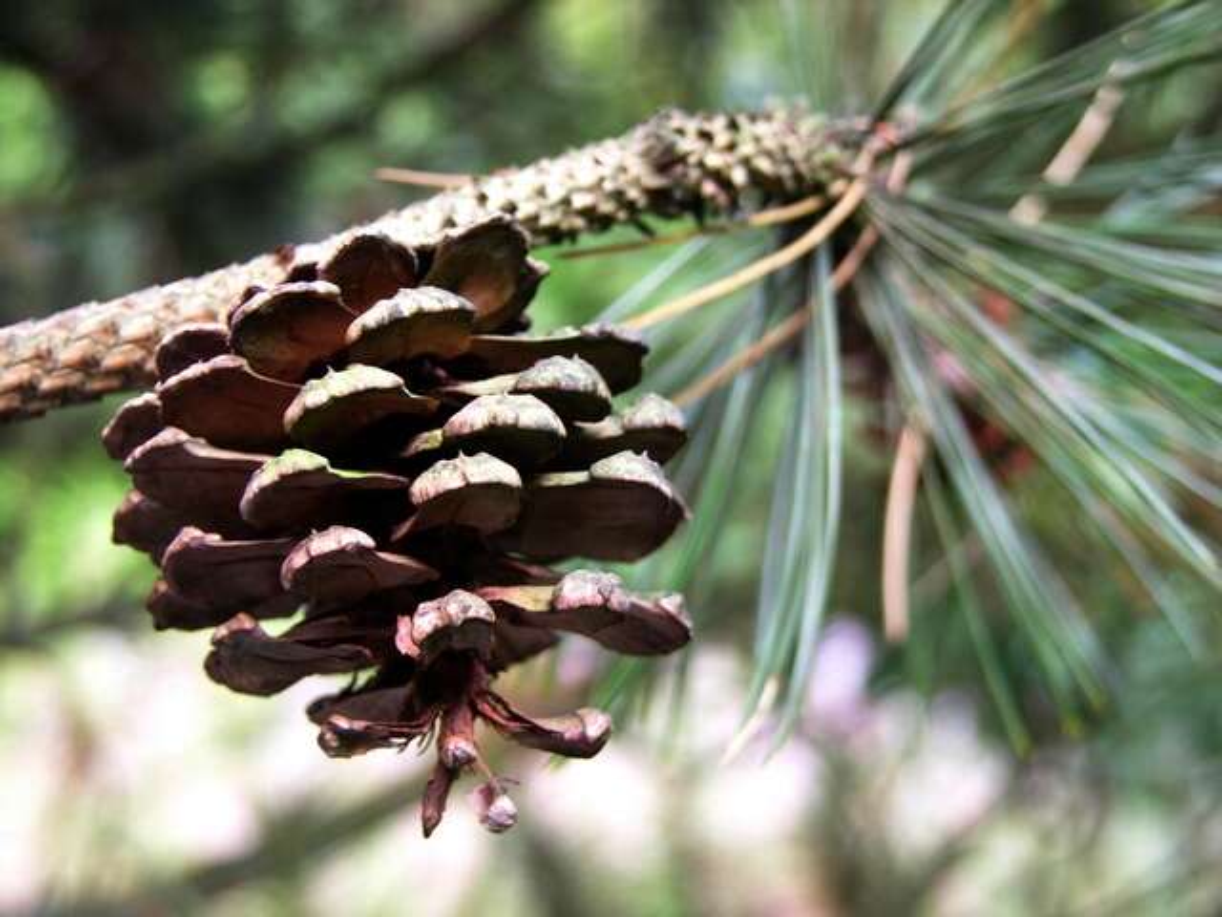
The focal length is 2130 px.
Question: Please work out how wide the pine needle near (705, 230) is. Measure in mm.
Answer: 1 millimetre

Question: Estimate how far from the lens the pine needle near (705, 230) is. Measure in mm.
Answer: 209 millimetres

